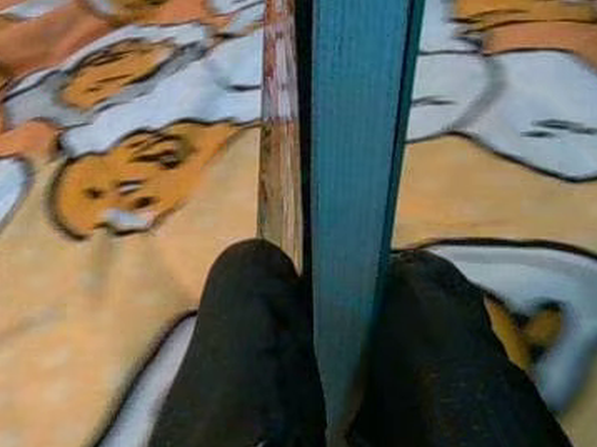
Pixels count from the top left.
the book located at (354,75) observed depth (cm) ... 6.8
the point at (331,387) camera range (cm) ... 8.4
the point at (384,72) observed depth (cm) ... 6.9
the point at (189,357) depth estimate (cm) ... 7.2
